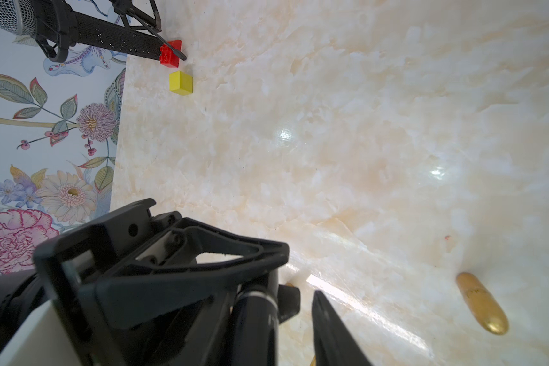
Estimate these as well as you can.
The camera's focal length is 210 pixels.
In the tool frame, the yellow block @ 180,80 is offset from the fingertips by 0.163 m to the left, 0.071 m up and 0.352 m forward.
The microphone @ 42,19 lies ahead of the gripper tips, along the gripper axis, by 0.269 m.
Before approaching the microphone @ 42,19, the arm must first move 0.298 m to the left and 0.142 m up.
